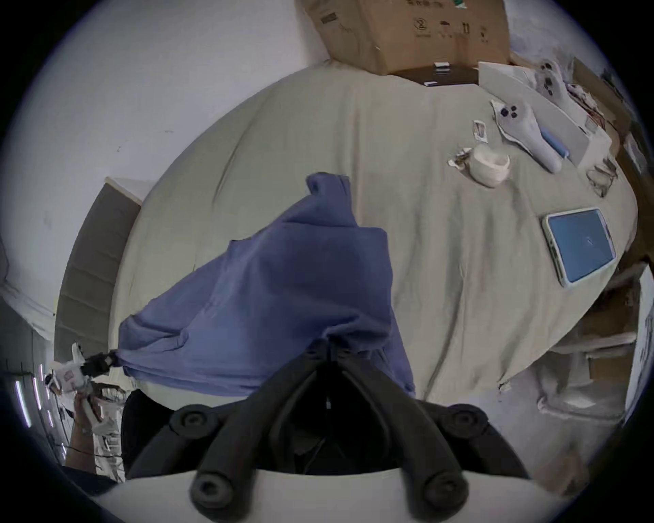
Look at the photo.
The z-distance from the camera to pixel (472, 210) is 14.5 cm.
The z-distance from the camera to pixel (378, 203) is 18.3 cm.
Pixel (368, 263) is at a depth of 15.3 cm.
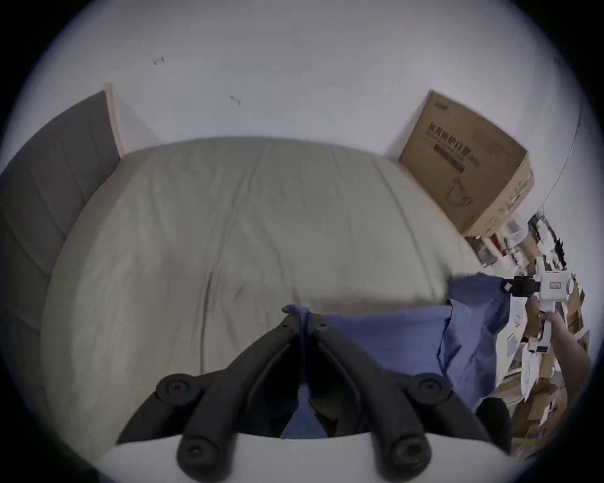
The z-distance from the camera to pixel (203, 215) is 36.1 cm.
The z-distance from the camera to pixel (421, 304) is 32.9 cm.
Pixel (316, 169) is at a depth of 57.2 cm.
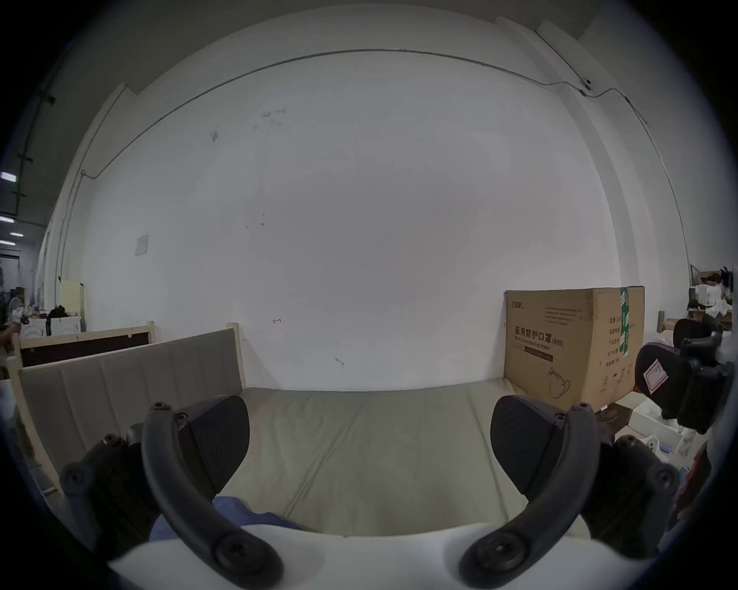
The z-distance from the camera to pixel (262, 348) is 110.4 cm.
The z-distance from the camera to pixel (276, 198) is 110.1 cm.
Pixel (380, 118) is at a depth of 107.9 cm.
